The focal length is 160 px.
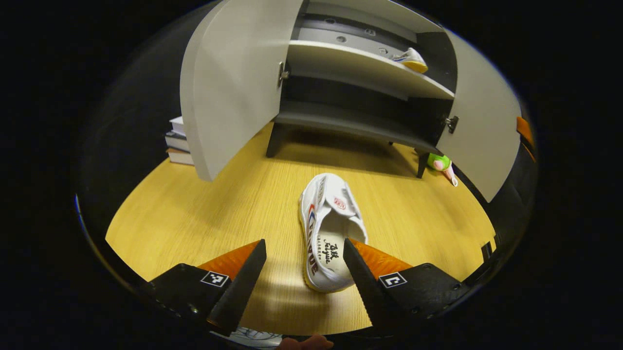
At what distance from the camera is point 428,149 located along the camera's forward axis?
12.82 inches

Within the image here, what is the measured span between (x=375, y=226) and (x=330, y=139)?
0.39 m

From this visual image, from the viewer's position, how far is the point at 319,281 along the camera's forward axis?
133mm

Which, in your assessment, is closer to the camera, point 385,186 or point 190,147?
point 190,147

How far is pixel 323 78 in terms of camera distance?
0.42 m

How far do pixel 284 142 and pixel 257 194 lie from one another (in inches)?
9.89

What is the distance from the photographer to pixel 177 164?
30.8 centimetres

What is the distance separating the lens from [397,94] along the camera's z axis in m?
0.44

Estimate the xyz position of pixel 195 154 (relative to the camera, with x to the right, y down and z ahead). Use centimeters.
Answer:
(-10.1, -2.2, 10.9)

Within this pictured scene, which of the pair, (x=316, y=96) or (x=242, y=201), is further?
(x=316, y=96)

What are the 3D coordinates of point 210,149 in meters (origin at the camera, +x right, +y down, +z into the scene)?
(-0.090, -0.028, 0.119)

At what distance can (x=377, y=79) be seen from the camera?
37.0cm

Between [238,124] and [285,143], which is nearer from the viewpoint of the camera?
[238,124]

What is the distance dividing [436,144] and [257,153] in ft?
1.69

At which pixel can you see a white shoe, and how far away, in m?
(328, 231), 0.203 m

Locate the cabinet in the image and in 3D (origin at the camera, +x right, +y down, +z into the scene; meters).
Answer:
(350, 121), at (0.098, -0.152, 0.349)

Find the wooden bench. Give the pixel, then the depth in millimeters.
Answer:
(204, 214), 220 millimeters

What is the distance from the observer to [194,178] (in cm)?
28.5

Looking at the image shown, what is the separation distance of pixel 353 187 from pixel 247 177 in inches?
9.31

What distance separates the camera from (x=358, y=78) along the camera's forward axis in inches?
15.69
